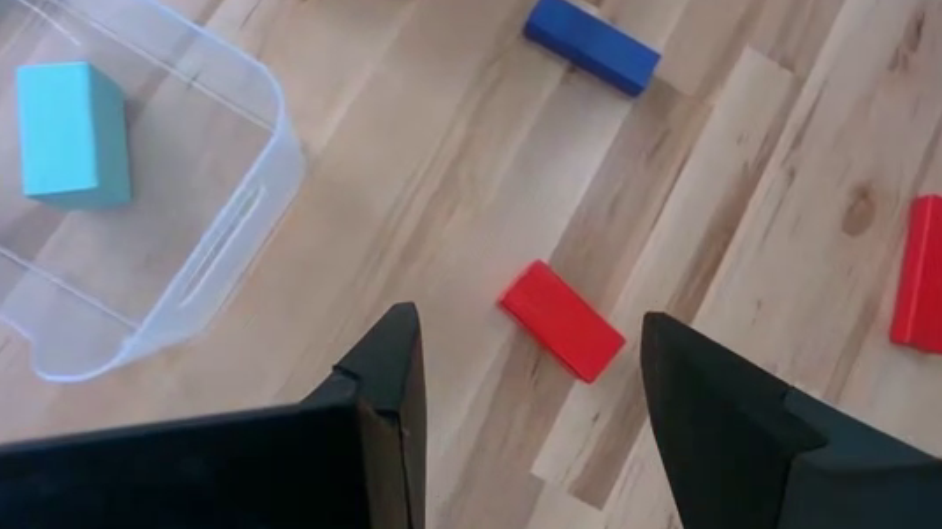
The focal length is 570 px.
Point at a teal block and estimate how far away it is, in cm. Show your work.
Pixel: (72, 134)
Edge pixels: (69, 61), (77, 207)
Span in pixels = √((77 − 69)² + (207 − 61)²) = 146 px
True span ≈ 6.6 cm
Distance from the camera = focal length × true span ÷ span in pixels = 570 × 6.6 ÷ 146 = 25.8 cm
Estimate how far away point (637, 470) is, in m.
0.305
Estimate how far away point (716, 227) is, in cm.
32.9
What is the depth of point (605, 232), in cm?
31.9
